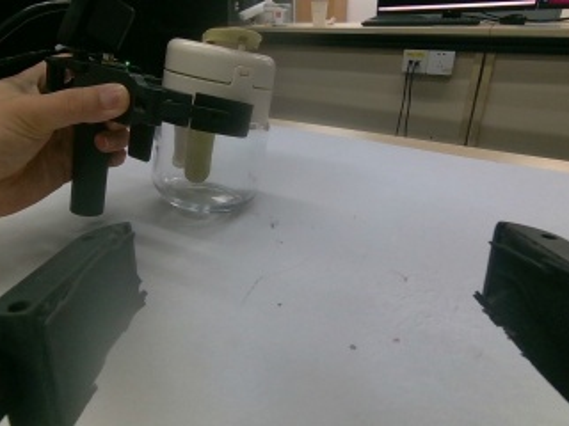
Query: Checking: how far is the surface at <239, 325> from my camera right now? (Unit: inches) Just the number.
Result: 7.8
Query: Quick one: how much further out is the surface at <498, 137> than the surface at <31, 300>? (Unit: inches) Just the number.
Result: 51.3
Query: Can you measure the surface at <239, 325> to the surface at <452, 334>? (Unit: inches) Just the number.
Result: 4.2
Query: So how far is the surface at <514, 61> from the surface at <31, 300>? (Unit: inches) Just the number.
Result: 59.7
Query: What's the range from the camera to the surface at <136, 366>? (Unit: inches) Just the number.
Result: 6.9
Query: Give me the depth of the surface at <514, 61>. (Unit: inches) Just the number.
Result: 49.5
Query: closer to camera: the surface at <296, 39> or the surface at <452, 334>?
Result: surface at <452, 334>
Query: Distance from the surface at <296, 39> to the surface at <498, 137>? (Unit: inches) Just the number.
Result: 33.2
